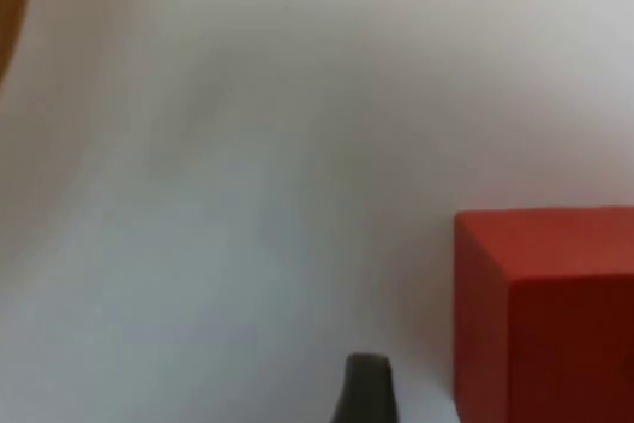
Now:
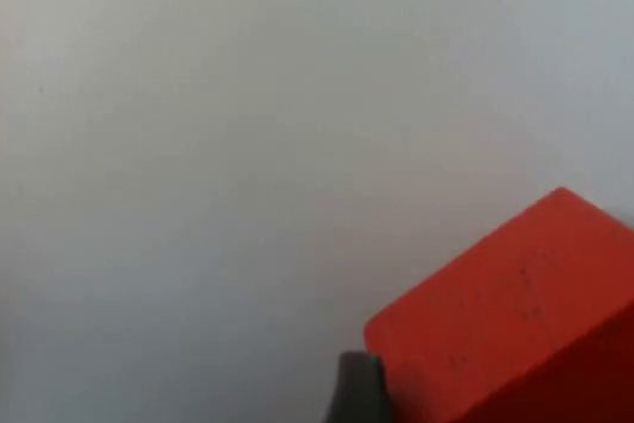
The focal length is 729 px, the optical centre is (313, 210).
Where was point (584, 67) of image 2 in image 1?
out of view
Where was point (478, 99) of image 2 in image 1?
out of view
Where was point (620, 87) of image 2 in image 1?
out of view
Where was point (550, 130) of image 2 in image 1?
out of view
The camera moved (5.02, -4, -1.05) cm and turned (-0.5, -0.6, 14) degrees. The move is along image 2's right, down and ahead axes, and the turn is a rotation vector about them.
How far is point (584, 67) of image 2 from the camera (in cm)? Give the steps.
Match in image 1: out of view, so can't triangulate
Depth by eye ≈ 15.6 cm
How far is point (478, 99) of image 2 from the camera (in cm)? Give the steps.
Match in image 1: out of view, so can't triangulate
Depth by eye ≈ 15.8 cm
